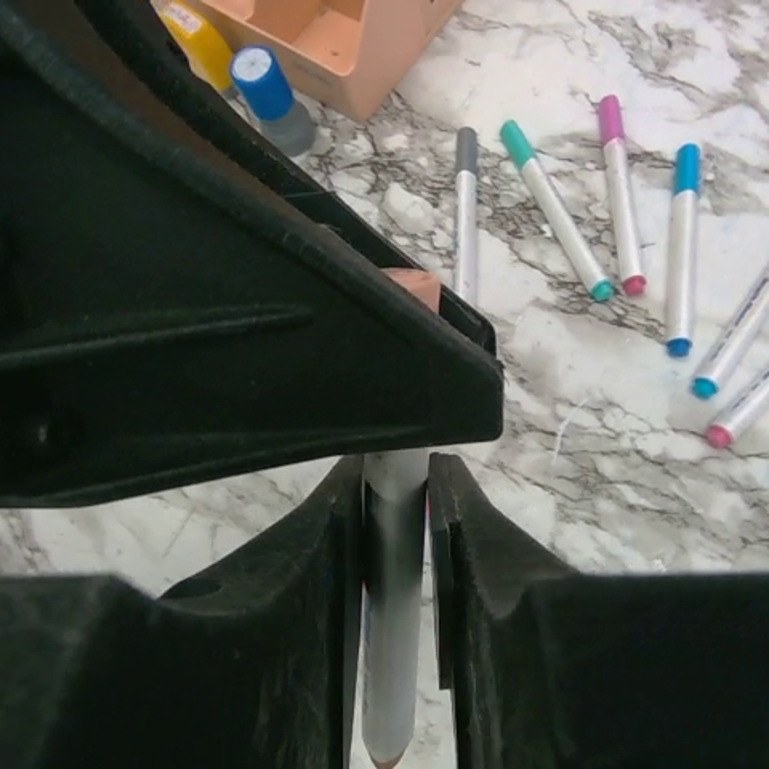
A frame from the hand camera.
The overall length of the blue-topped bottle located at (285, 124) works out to 7 centimeters.
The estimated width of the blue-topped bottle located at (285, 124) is 3 centimeters.
